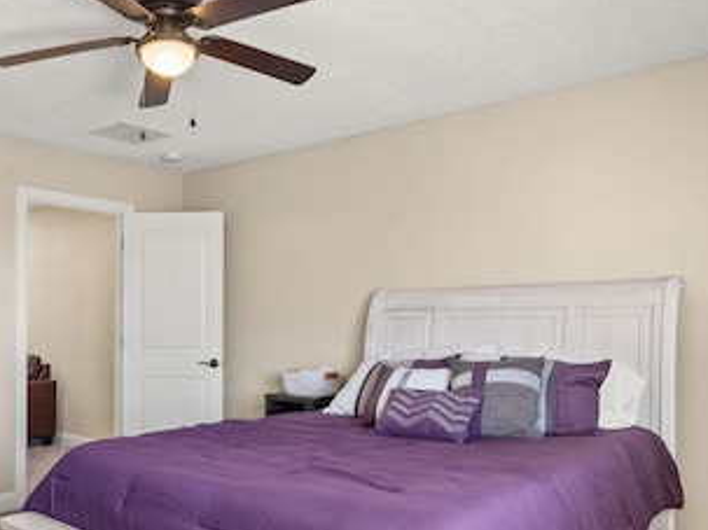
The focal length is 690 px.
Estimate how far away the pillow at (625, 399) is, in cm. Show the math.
Opposite edges: (623, 363), (606, 430)
Physical size ≈ 31.9 cm
Size in pixels = √((623 - 606)² + (430 - 363)²) = 69 px
Distance from the camera = focal length × physical size / size in pixels = 690 × 31.9 / 69 = 319.0 cm
